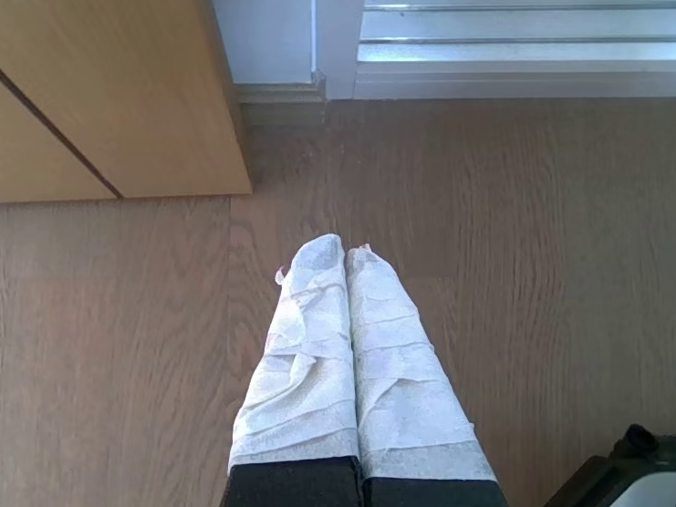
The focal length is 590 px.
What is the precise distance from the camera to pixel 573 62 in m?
0.715

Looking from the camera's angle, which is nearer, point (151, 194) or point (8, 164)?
point (8, 164)

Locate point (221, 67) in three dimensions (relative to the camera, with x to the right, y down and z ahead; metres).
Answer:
(-0.092, -0.146, 0.470)

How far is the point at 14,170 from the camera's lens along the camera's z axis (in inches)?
23.16

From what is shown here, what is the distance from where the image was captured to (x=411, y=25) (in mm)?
707

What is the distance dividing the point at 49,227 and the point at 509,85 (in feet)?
1.896

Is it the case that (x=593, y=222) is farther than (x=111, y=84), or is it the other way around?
(x=593, y=222)

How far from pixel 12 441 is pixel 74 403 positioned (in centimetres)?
8.1

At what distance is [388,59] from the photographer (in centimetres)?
69.8

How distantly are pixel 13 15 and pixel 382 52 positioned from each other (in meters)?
0.427

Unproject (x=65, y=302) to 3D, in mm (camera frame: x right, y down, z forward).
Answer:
(-321, 57, 672)

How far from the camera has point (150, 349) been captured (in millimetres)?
668

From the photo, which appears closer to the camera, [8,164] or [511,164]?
[8,164]

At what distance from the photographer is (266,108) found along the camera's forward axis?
71.5 cm

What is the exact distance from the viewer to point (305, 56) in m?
0.641

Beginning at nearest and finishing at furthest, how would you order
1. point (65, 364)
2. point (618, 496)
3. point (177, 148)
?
point (618, 496) → point (177, 148) → point (65, 364)

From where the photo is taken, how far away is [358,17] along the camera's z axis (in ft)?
1.978

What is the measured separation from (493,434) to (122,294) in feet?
1.488

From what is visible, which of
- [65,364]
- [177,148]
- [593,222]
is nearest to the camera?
[177,148]

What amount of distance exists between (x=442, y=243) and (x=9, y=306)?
0.516m

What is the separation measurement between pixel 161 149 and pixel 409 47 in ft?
1.025

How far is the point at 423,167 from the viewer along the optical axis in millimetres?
746

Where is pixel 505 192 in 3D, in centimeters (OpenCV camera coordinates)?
(19.9, -7.2, 74.5)
